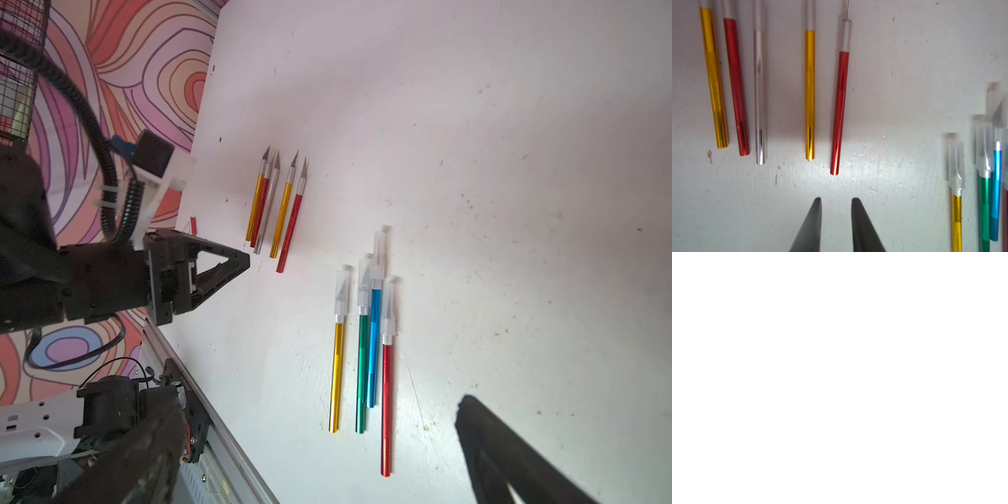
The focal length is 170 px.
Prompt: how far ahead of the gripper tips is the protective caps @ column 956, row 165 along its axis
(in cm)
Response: Approx. 4.9 cm.

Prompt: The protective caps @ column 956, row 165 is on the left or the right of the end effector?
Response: Right.

